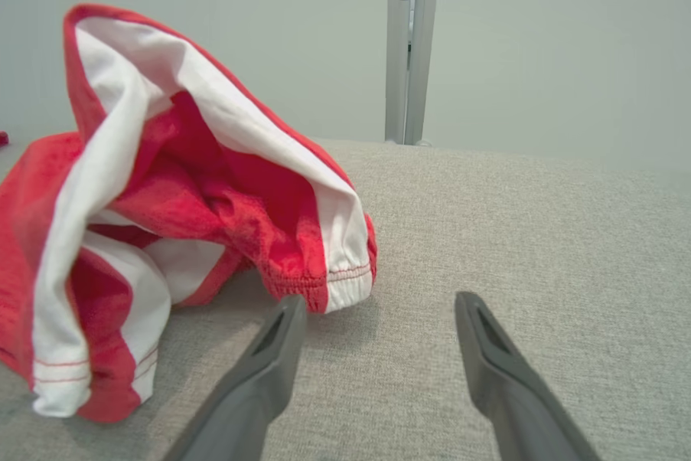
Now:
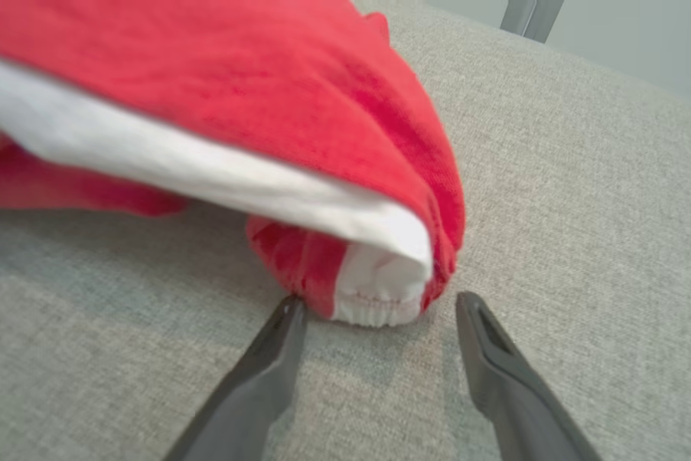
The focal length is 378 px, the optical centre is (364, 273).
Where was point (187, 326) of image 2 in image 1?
[205, 387]
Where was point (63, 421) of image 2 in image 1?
[141, 460]
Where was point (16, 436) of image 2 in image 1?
out of view
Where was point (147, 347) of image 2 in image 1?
[182, 405]
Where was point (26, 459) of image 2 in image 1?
out of view
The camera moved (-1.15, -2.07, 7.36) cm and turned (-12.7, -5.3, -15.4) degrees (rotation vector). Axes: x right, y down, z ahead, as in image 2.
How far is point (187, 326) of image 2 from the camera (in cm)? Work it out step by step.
In image 1: (205, 387)
Lens distortion: small
With the camera's turn undone = (205, 387) rotated by (12.7, 5.3, 15.4) degrees = (236, 260)
Parallax in y = 260 - 326 = -66 px
Pixels from centre = 260 - 273 = -13 px
Depth = (focal length × move down - pixels from centre × move ahead) / parallax = (378 × (-2.07) - (-13) × 7.36) / (-66) = (-782.46 - (-95.68)) / (-66) = -686.78 / (-66) = 10.4 cm
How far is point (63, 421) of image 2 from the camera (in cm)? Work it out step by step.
In image 1: (141, 460)
Lens distortion: too large to triangulate
Depth by eye ≈ 8.9 cm
